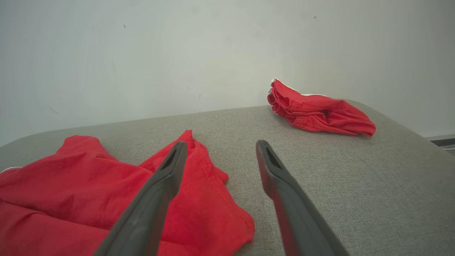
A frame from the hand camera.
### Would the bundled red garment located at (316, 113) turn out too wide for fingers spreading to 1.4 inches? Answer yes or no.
Yes.

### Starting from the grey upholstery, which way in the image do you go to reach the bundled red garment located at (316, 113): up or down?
Up.

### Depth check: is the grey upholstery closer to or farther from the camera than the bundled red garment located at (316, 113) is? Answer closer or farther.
Closer.

